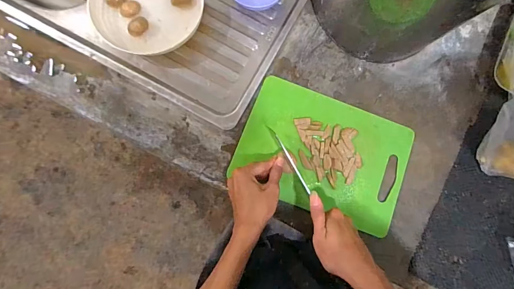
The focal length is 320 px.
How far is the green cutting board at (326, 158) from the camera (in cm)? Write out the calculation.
Edges: (243, 129), (400, 190)
Actual span ≈ 30.4 cm
Span in pixels = √((400 - 243)² + (190 - 129)²) = 168 px
Depth = focal length · actual span / span in pixels = 320 · 30.4 / 168 = 57.9 cm
